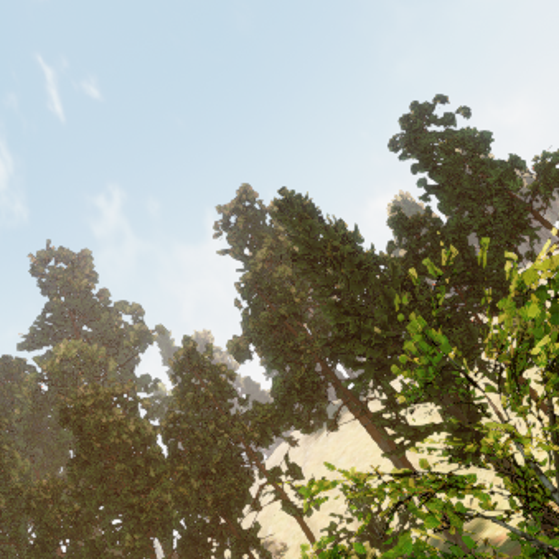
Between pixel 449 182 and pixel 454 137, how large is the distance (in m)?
4.15

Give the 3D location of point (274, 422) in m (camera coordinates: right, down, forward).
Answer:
(-0.76, 12.74, 47.93)

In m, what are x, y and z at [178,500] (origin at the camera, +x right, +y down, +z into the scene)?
(-8.23, 17.66, 42.00)

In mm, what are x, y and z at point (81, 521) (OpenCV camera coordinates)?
(-16720, 20390, 42836)

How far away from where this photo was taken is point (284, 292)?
2024 inches

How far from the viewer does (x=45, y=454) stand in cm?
6165

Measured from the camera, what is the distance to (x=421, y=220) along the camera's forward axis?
46.4 meters

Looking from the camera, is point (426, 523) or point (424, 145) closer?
point (426, 523)

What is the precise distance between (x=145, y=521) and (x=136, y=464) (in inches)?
210

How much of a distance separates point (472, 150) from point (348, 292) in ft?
46.9

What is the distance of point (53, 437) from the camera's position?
207 ft

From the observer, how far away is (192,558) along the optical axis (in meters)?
42.2

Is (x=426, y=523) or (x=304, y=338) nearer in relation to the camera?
(x=426, y=523)

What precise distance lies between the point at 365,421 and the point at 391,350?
360 inches

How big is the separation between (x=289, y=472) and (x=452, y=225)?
24.1 metres

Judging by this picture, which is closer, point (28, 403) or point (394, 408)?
point (394, 408)

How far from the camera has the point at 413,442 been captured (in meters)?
41.5

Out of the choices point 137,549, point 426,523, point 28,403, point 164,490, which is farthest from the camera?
point 28,403

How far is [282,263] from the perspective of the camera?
199 feet

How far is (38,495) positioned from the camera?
42783 mm

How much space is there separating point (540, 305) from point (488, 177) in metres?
36.3

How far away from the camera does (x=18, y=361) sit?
7010 centimetres

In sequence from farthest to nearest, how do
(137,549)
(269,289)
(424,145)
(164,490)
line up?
(269,289) → (424,145) → (164,490) → (137,549)
